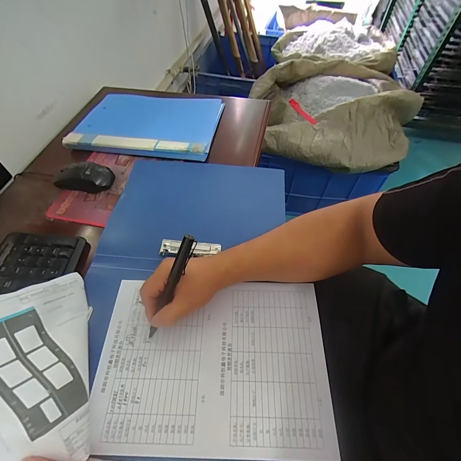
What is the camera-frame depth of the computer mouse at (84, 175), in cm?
53.8
